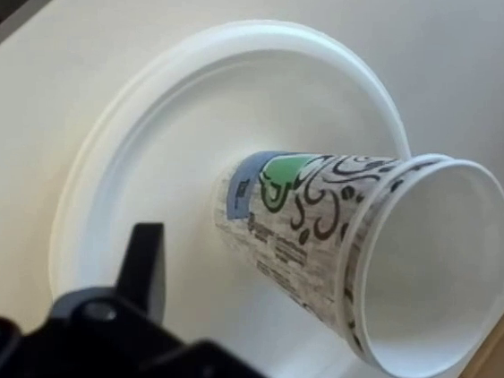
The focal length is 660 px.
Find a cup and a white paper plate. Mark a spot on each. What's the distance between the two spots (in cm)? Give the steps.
Cup: at (375, 233), depth: about 23.1 cm
White paper plate: at (260, 85), depth: about 33.8 cm
Gap across the image: about 7.4 cm
Depth gap = 33.8 - 23.1 = 10.7 cm
Distance = sqrt(gap across the image^2 + depth gap^2) = sqrt(7.4^2 + 10.7^2) = 13.0 cm
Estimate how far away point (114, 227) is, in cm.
31.1
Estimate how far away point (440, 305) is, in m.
0.27
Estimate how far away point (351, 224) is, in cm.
24.0
